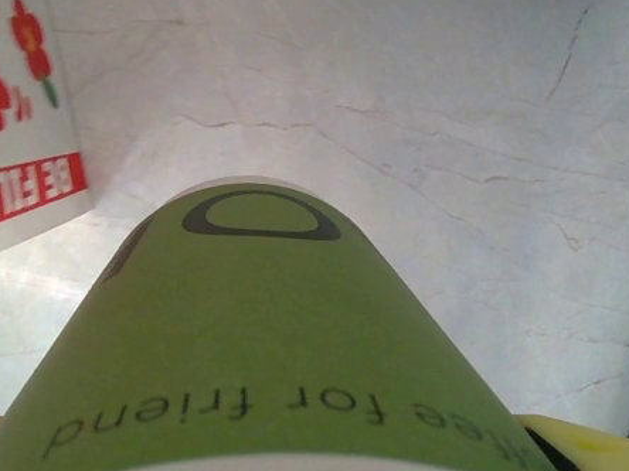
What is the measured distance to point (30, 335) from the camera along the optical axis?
30.6cm

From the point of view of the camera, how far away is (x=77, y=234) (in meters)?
0.294

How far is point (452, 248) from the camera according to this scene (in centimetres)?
29.4

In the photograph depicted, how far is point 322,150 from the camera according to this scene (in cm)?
28.4

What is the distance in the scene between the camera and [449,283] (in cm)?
29.8

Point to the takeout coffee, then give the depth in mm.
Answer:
(261, 361), 68 mm

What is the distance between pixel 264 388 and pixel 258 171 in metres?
0.230

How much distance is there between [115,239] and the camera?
0.294 meters

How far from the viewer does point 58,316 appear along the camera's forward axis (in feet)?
0.996

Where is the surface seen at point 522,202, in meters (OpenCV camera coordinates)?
(0.103, -0.016, 0.289)

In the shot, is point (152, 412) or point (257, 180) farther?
point (257, 180)

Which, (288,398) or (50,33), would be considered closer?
(288,398)

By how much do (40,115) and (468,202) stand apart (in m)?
0.211

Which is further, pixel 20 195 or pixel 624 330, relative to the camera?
pixel 624 330

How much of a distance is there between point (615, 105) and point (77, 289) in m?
0.291

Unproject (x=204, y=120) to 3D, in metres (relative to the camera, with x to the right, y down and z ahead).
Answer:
(-0.056, -0.059, 0.281)

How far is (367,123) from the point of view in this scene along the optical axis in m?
0.281

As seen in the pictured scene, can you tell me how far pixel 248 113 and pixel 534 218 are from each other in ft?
0.501
